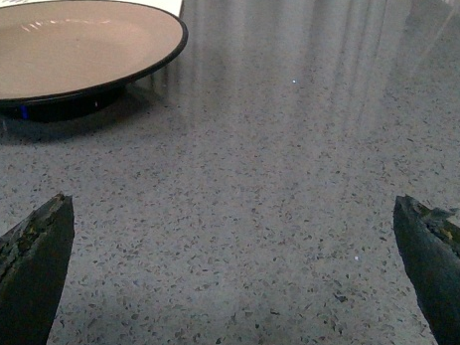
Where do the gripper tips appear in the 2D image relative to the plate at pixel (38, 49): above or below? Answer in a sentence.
The gripper tips appear below the plate at pixel (38, 49) in the 2D image.
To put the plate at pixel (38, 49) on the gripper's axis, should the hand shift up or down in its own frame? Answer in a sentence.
The gripper should go down.
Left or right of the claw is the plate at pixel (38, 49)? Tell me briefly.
Left, as far as I can tell.
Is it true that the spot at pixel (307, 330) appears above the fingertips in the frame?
No.
